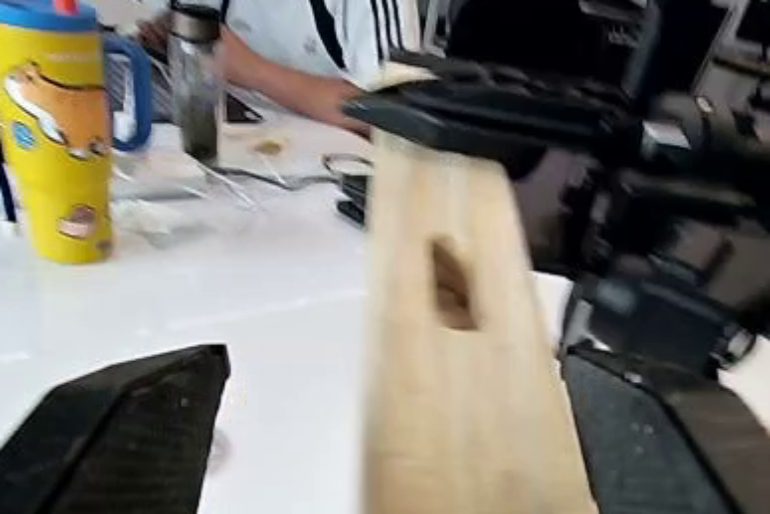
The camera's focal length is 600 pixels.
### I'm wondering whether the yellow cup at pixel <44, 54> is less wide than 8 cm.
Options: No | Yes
No

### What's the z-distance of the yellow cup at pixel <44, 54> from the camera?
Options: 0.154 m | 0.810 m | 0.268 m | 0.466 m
0.466 m

